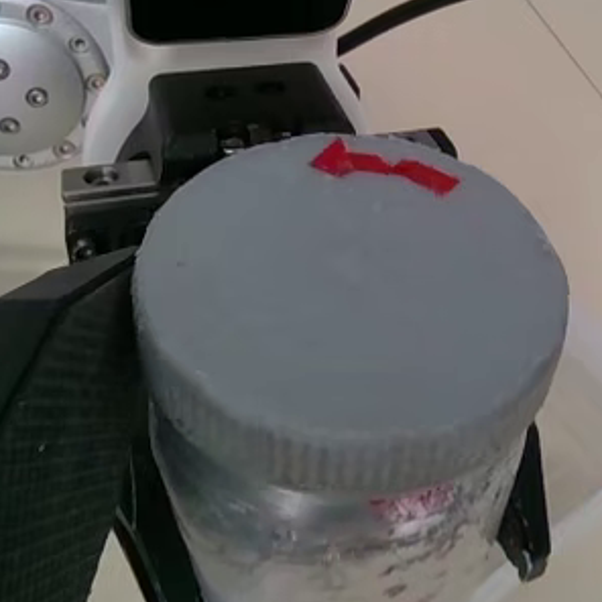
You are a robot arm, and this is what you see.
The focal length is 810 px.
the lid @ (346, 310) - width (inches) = 1.8
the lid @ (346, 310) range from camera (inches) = 3.2
